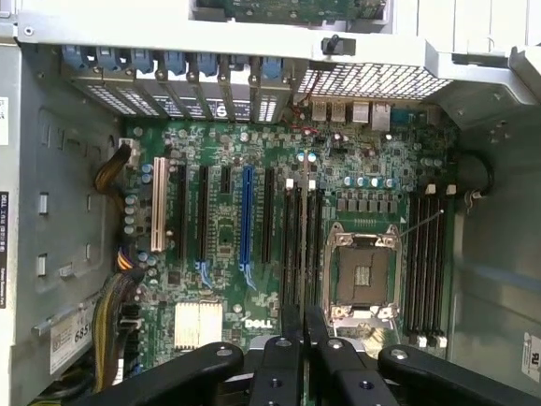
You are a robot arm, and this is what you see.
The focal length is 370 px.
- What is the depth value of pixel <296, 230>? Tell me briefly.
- Somewhere near 0.356 metres.
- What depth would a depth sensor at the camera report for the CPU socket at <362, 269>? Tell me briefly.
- Somewhere near 0.363 metres.
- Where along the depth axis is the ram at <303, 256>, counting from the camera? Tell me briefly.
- Somewhere near 0.355 metres.
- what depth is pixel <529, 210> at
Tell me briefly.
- 0.277 metres.
